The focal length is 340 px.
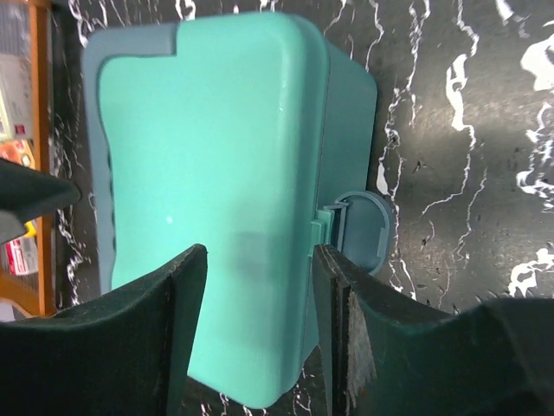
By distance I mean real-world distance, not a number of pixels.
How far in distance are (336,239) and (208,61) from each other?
11.3 cm

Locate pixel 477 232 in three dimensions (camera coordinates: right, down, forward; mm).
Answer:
(152, 16, 256)

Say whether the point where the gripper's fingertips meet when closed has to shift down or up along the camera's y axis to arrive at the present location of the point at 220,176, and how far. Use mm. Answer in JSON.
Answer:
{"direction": "up", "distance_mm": 34}

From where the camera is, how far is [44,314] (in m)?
0.56

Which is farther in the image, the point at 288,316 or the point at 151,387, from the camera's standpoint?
the point at 288,316

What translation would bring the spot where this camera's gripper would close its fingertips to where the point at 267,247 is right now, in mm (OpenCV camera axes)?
(3, 1, 19)

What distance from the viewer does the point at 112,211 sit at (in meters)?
0.22

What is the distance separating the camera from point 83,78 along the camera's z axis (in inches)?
8.17

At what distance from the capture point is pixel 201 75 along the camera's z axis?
6.58 inches

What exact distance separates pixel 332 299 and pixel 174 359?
0.158 ft

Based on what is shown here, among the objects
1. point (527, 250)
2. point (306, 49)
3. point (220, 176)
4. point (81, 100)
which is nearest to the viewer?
point (306, 49)

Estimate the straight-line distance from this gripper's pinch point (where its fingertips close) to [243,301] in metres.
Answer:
0.05

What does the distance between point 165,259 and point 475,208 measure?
0.733 ft

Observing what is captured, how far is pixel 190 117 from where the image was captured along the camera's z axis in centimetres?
17.4

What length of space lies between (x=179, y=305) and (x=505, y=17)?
269 millimetres

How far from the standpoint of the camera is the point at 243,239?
174mm

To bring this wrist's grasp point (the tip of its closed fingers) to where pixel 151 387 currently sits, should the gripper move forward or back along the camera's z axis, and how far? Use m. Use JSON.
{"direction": "back", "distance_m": 0.072}

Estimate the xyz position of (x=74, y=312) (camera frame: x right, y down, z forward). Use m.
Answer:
(-0.044, 0.022, 0.073)

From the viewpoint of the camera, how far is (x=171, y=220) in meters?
0.19

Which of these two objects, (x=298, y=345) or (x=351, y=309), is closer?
(x=351, y=309)

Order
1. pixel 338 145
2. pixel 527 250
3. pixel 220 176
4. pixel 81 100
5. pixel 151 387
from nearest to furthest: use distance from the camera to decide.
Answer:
pixel 151 387
pixel 220 176
pixel 338 145
pixel 527 250
pixel 81 100

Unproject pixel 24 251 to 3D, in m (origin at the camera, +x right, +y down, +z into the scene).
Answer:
(-0.418, 0.067, 0.557)

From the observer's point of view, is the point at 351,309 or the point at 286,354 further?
the point at 286,354

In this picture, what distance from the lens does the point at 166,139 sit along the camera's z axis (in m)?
0.18

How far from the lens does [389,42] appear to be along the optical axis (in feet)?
0.85

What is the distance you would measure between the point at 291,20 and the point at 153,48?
78mm

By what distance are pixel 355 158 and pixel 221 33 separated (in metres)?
0.12
